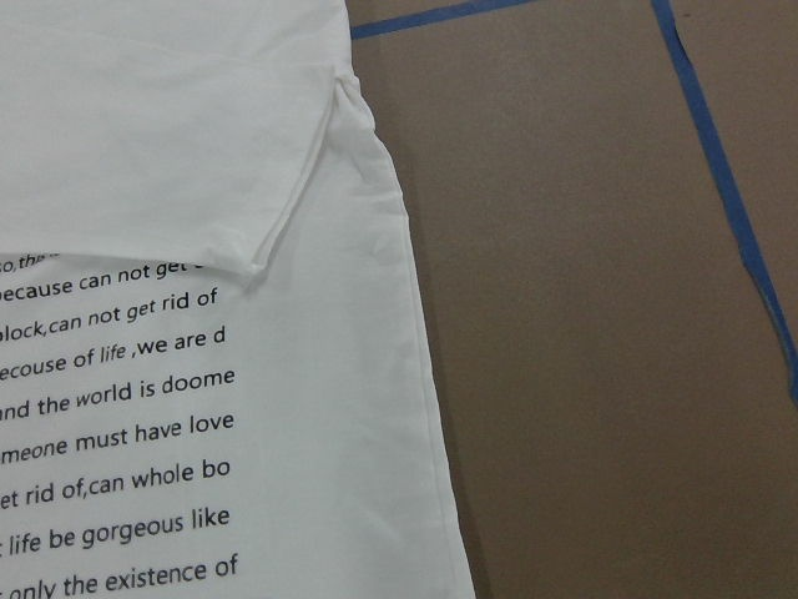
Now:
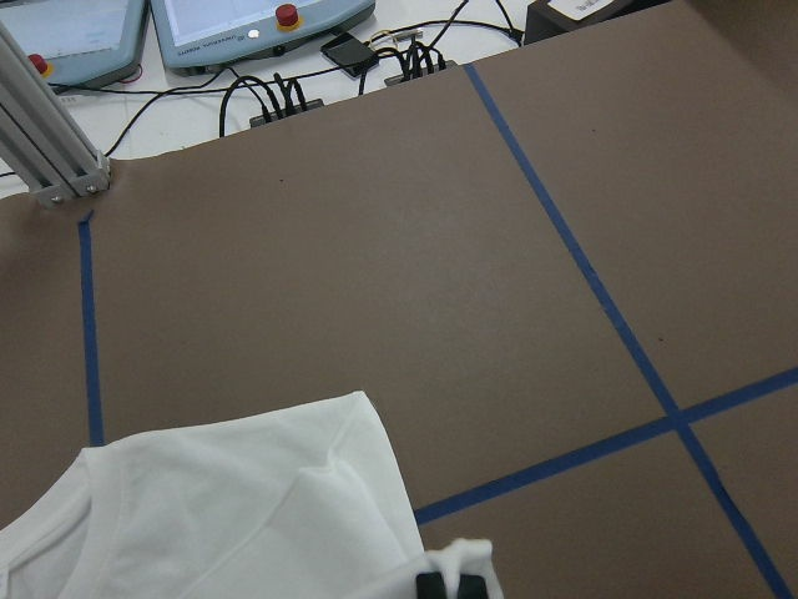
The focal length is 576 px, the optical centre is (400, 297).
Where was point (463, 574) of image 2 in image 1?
moved
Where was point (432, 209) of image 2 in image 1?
out of view
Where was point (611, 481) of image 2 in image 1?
[555, 19]
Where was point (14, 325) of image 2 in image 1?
out of view
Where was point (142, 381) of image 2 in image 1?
out of view
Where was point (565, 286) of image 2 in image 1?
out of view
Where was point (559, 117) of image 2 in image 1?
out of view
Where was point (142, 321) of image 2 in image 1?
out of view
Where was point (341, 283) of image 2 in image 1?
out of view
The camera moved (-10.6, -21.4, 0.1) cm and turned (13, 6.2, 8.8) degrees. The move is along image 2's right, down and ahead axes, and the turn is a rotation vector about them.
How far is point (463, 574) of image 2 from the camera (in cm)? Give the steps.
In image 1: it moved, so can't triangulate
Depth by eye ≈ 16.2 cm
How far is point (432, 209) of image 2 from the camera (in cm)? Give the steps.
In image 1: out of view, so can't triangulate
Depth by eye ≈ 50.6 cm
